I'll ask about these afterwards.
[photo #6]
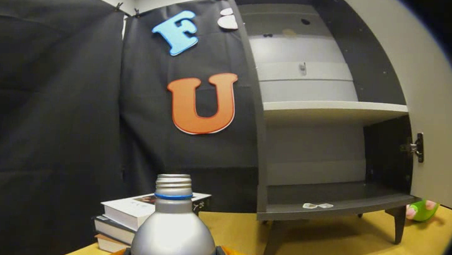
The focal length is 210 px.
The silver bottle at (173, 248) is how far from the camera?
approx. 8.9 centimeters
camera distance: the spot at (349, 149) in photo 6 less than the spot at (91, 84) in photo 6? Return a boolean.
true
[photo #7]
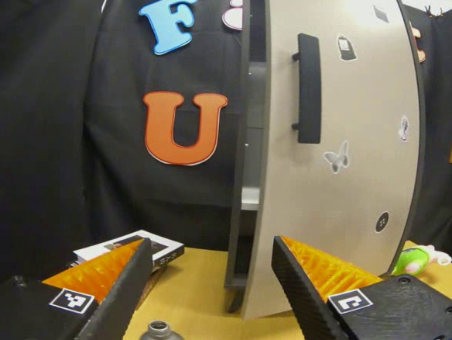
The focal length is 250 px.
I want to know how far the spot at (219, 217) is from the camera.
approx. 85.0 centimeters
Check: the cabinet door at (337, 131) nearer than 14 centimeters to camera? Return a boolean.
false
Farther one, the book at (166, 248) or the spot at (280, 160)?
the book at (166, 248)
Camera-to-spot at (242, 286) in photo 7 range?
approx. 44.5 centimeters
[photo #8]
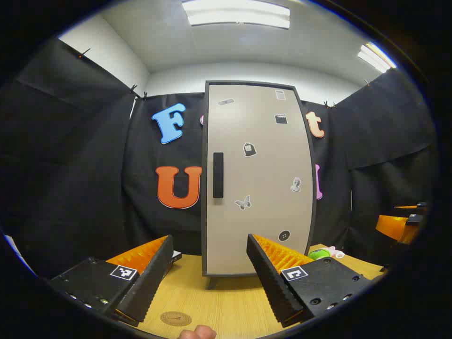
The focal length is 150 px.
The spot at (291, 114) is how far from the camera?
approx. 48.3 centimeters
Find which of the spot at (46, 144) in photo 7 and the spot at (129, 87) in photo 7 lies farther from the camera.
the spot at (129, 87) in photo 7
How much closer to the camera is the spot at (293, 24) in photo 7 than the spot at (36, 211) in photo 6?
19.6 centimeters
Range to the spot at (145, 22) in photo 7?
approx. 83.1 centimeters
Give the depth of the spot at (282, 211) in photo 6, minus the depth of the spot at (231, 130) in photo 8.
-16.5 centimeters
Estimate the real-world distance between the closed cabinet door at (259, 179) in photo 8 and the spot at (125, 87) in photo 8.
approx. 117.9 centimeters
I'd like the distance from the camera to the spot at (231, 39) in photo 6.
approx. 91.2 centimeters
